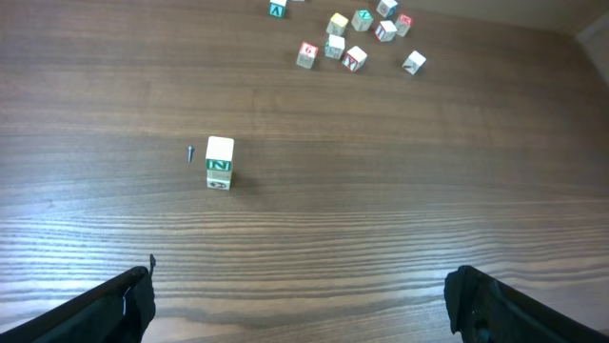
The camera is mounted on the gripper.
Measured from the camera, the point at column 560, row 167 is 64.2 centimeters away.
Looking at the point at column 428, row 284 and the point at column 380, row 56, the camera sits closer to the point at column 428, row 284.
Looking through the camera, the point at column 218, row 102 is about 50.1 centimeters away.
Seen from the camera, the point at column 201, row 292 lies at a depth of 37.8 centimeters.
